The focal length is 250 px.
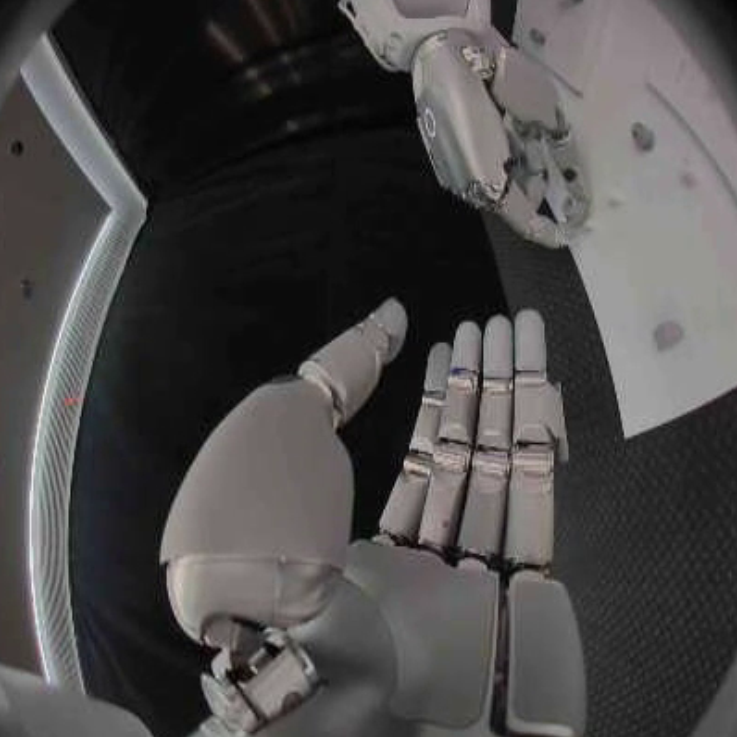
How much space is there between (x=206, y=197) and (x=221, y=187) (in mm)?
98

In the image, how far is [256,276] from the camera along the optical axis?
2.703 feet

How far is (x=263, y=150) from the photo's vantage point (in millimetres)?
1208

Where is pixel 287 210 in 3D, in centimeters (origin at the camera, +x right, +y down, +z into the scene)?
(-32.6, -52.6, 94.1)

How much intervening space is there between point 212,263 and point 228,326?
0.339 meters

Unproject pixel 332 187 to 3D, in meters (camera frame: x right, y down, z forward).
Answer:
(-0.145, -0.598, 0.946)

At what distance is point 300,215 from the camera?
2.988 ft

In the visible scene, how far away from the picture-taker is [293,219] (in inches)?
35.82

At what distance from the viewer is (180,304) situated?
33.33 inches

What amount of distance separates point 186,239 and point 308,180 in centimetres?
65.4

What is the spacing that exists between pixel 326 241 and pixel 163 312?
728mm

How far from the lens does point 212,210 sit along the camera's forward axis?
42.00 inches

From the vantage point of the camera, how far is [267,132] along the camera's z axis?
45.26 inches

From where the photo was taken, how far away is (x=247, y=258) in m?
0.872

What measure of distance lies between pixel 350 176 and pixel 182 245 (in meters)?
0.854

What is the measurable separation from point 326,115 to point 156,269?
1.074 meters

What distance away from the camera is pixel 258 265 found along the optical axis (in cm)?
84.5

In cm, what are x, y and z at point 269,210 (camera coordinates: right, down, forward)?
(-41.9, -55.1, 96.7)
